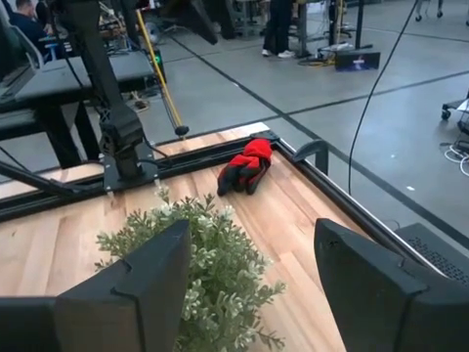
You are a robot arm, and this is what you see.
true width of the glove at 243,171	8 centimeters
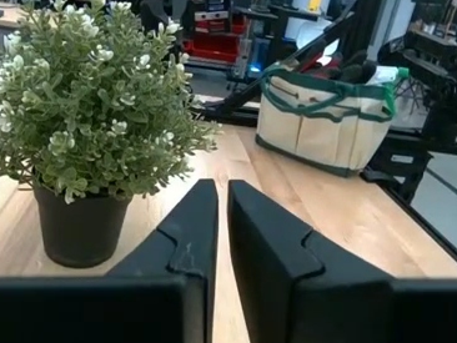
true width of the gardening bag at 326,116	19 centimeters
